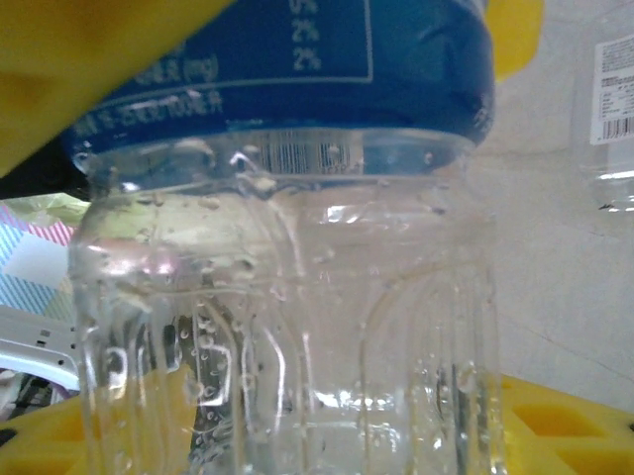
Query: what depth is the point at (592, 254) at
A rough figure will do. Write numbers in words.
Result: Two hundred sixty-two millimetres
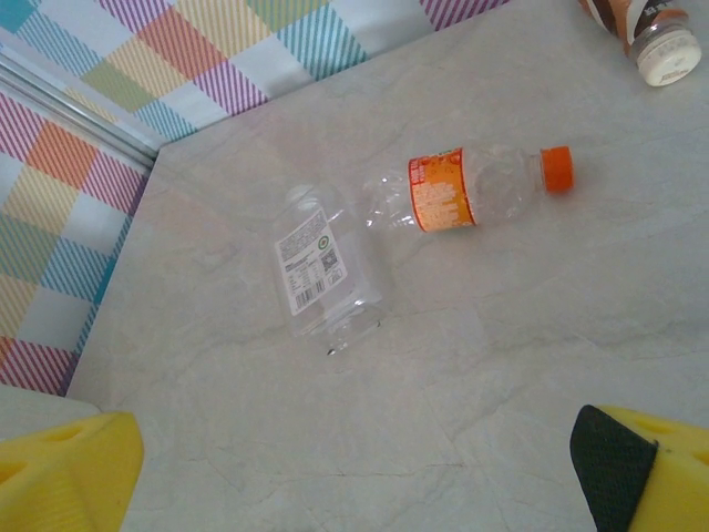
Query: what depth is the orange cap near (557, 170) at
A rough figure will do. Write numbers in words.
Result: Two hundred ninety-six millimetres
